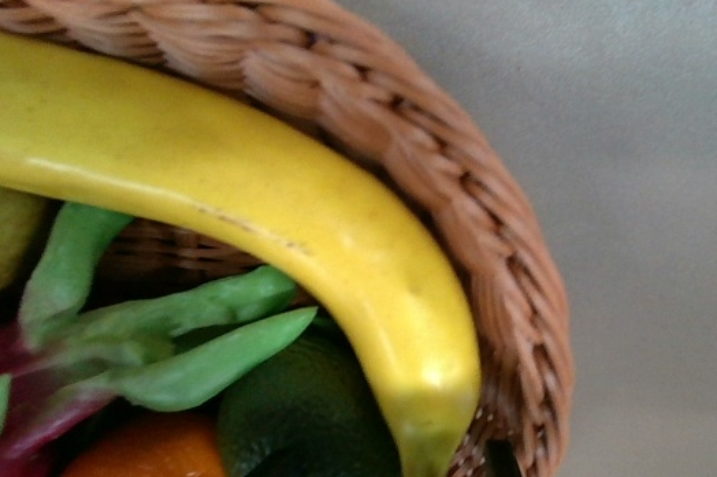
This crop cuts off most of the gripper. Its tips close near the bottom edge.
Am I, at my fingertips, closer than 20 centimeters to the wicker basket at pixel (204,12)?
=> yep
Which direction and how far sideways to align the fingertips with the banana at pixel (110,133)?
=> I'd say 6.5 centimeters left.
